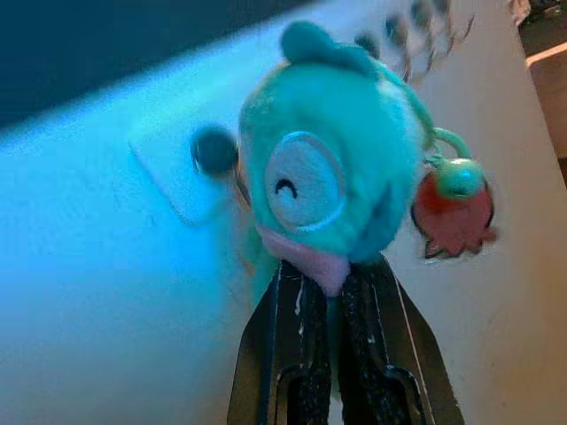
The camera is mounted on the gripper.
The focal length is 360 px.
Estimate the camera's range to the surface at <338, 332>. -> It's 0.078 meters away.
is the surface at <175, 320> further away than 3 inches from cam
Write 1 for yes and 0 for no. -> 1
